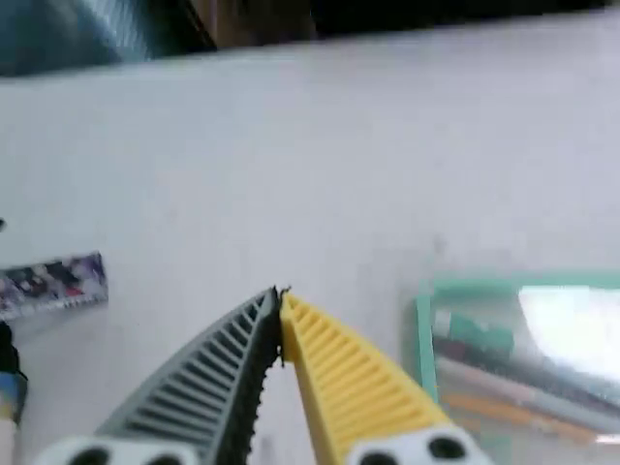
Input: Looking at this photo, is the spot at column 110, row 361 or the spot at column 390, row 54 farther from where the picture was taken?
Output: spot at column 390, row 54
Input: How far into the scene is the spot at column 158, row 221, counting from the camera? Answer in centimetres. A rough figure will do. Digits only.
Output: 44
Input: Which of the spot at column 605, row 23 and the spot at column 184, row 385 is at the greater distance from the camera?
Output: spot at column 605, row 23
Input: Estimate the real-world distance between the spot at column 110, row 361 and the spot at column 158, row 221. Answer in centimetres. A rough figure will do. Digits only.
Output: 14
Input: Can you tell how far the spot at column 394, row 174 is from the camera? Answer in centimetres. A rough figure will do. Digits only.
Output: 43
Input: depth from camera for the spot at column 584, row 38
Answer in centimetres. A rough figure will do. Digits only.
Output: 47
